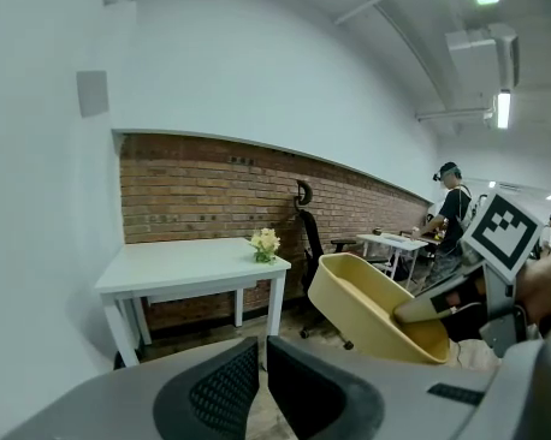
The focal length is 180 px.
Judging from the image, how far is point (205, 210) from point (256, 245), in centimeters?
About 58.0 cm

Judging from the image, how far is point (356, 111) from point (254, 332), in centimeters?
About 234.2 cm

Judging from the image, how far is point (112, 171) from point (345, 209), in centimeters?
About 203.9 cm

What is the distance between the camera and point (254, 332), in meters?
About 1.281 m

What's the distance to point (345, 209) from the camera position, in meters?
About 1.965 m

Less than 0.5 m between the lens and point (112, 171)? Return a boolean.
False

